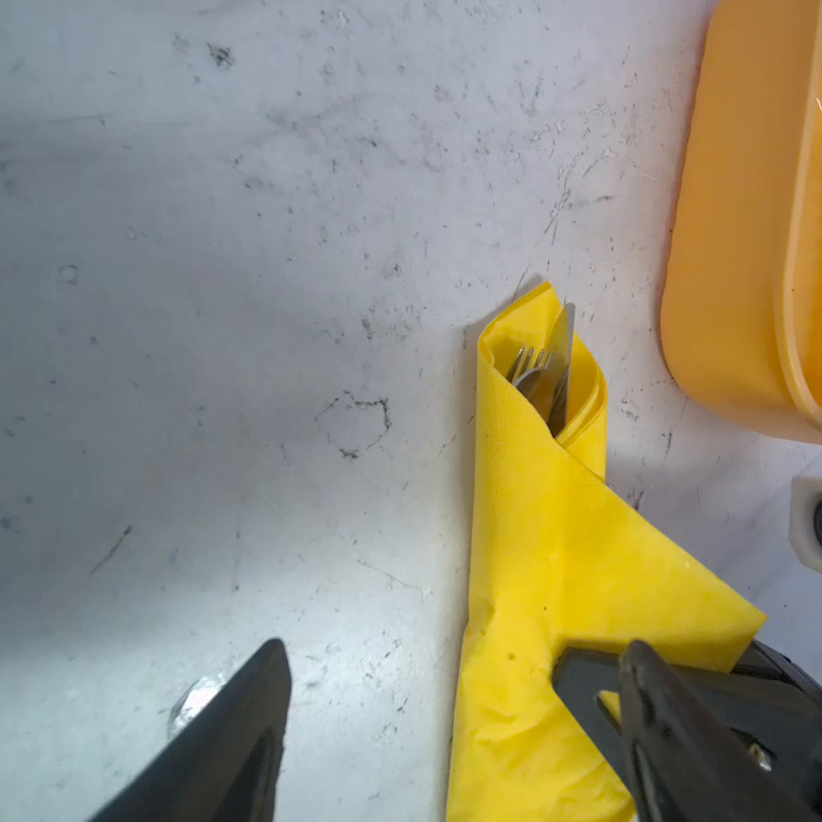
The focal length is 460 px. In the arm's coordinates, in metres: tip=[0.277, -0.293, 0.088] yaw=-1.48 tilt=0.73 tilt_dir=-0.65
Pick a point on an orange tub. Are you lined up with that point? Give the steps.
Orange tub: at (810, 249)
Spot straight below the gripper: (347, 578)
Error right in the picture ≈ 0.306 m
Error up in the picture ≈ 0.156 m
Picture right, in the arm's axes = (cos(yaw), sin(yaw)) = (cos(-1.48), sin(-1.48)) = (0.091, -0.996)
Picture up, in the arm's axes = (-sin(yaw), cos(yaw)) = (0.996, 0.091)
Move = error right · picture right + error up · picture up = 0.306 · (0.091, -0.996) + 0.156 · (0.996, 0.091) = (0.183, -0.291) m
Goal = tip + move = (0.277, -0.293) + (0.183, -0.291) = (0.460, -0.584) m
Distance to move = √(0.183² + (-0.291)²) = 0.344 m
Lined up (within 0.02 m)? 0.344 ≥ 0.02, so no
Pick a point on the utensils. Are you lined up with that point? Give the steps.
Utensils: at (545, 370)
Spot straight below the gripper: (347, 578)
Error right in the picture ≈ 0.076 m
Error up in the picture ≈ 0.067 m
Picture right, in the arm's axes = (cos(yaw), sin(yaw)) = (cos(-1.48), sin(-1.48)) = (0.091, -0.996)
Picture up, in the arm's axes = (-sin(yaw), cos(yaw)) = (0.996, 0.091)
Move = error right · picture right + error up · picture up = 0.076 · (0.091, -0.996) + 0.067 · (0.996, 0.091) = (0.074, -0.070) m
Goal = tip + move = (0.277, -0.293) + (0.074, -0.070) = (0.351, -0.363) m
Distance to move = √(0.074² + (-0.070)²) = 0.102 m
Lined up (within 0.02 m)? 0.102 ≥ 0.02, so no
